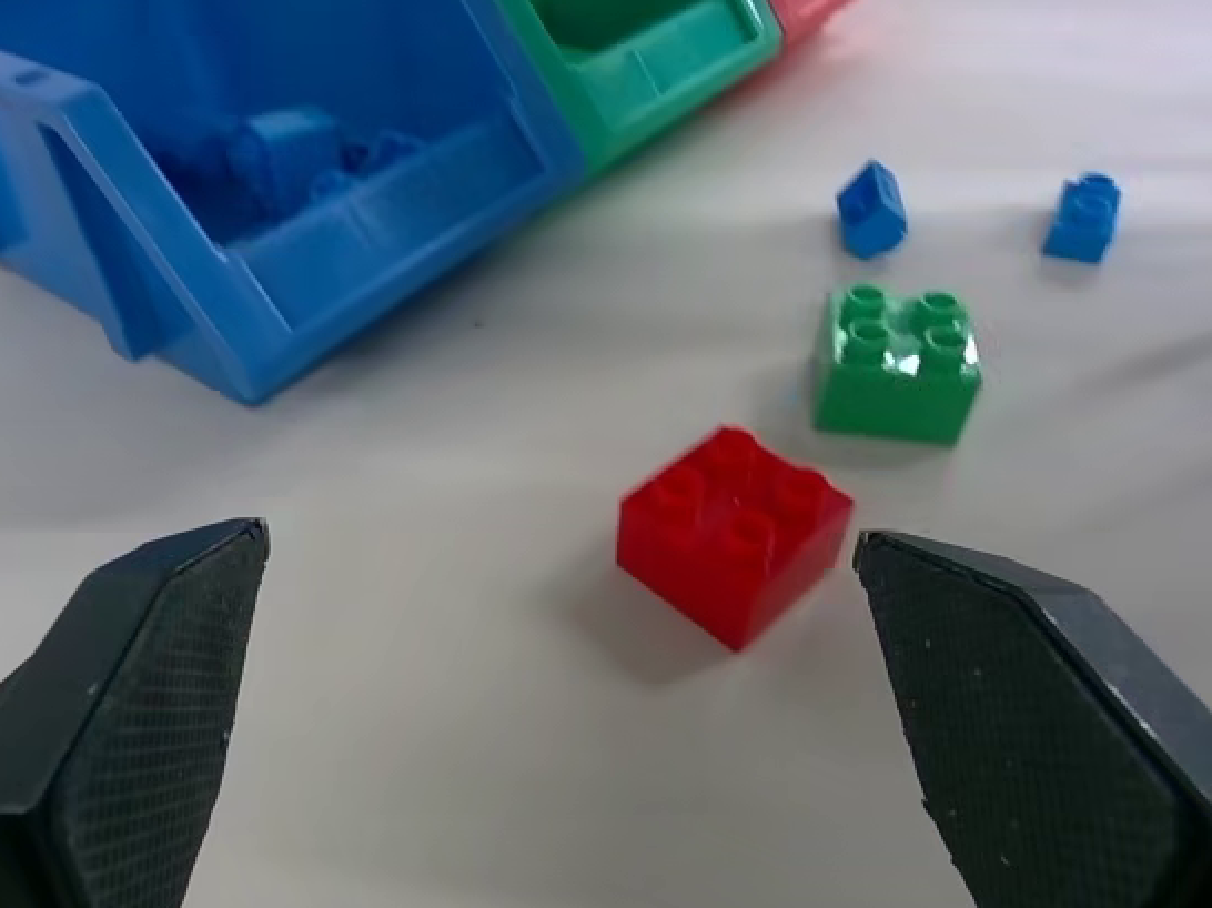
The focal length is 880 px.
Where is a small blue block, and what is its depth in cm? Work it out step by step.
Pixel: (871, 203)
Endpoints: (839, 218), (901, 201)
Size in pixels = √((901 − 839)² + (218 − 201)²) = 64 px
True size ≈ 2.0 cm
Depth = focal length × true size / size in pixels = 880 × 2.0 / 64 = 27.5 cm
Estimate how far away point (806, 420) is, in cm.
21.5
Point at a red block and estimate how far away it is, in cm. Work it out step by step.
Pixel: (733, 531)
Endpoints: (658, 475), (812, 588)
Size in pixels = √((812 − 658)² + (588 − 475)²) = 191 px
True size ≈ 3.8 cm
Depth = focal length × true size / size in pixels = 880 × 3.8 / 191 = 17.5 cm
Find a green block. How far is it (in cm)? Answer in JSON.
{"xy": [895, 362], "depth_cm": 20.0}
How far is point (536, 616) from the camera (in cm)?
17.7
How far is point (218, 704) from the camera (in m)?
0.085
